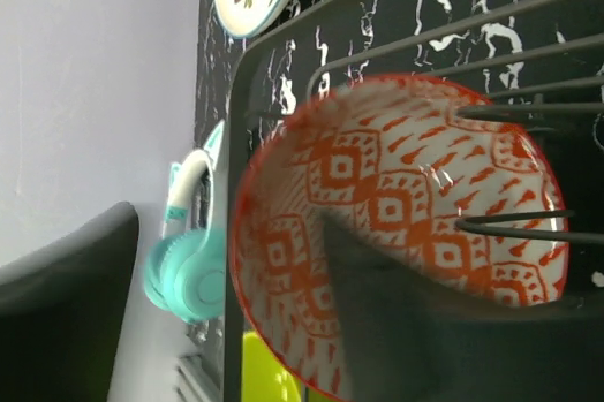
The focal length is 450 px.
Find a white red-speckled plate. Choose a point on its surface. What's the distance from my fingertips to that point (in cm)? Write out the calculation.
Where the fingertips would meet: at (232, 217), depth ≈ 14.9 cm
White red-speckled plate: at (380, 153), depth ≈ 18.8 cm
Forward = object depth − fingertip depth = 18.8 − 14.9 = 3.9 cm
Right of the fingertips ≈ 6.2 cm
Down from the fingertips ≈ -2.1 cm
Total distance = √(forward² + right² + down²) = √(3.9² + 6.2² + (-2.1)²) = 7.6 cm
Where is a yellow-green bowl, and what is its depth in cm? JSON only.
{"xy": [271, 391], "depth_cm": 31.7}
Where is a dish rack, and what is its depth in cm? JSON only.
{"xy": [548, 113], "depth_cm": 18.9}
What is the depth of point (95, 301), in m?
0.105
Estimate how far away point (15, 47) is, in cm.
53.3
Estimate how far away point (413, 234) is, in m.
0.196
